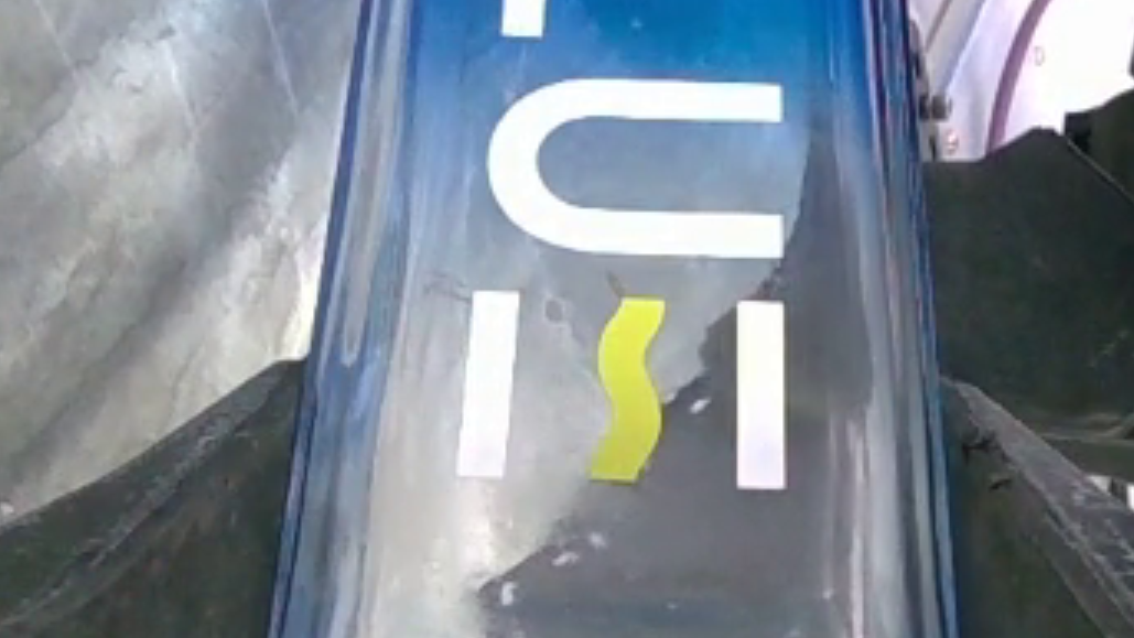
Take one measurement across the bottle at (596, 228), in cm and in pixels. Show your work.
Real span ≈ 5.7 cm
Edges: (332, 228), (920, 228)
Apparent span = 920 − 332 = 588 px
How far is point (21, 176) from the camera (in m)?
0.188
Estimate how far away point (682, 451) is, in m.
0.126
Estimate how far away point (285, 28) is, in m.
0.233
